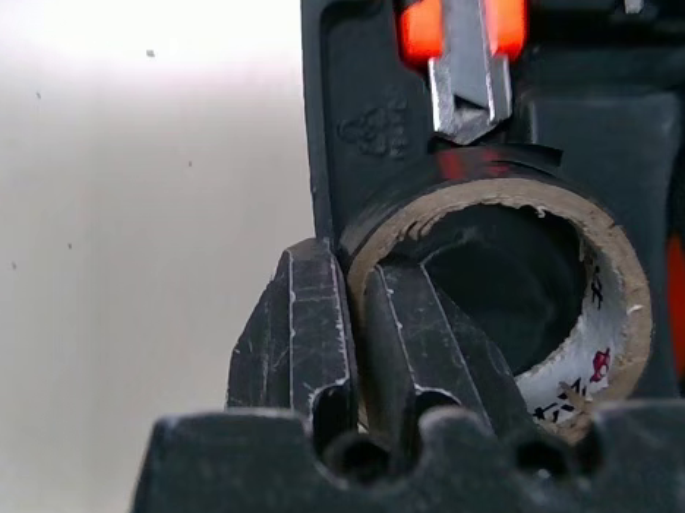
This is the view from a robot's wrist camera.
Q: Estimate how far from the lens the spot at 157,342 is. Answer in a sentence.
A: Measured from the camera, the spot at 157,342 is 145 millimeters away.
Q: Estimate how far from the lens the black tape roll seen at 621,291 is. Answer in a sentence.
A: Measured from the camera, the black tape roll seen at 621,291 is 102 millimeters away.
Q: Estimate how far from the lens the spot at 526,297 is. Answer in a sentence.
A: Measured from the camera, the spot at 526,297 is 116 millimeters away.
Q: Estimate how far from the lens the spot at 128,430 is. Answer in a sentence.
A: Measured from the camera, the spot at 128,430 is 142 millimeters away.
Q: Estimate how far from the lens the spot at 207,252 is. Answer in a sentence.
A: Measured from the camera, the spot at 207,252 is 148 millimeters away.
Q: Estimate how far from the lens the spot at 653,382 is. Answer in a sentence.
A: Measured from the camera, the spot at 653,382 is 112 millimeters away.
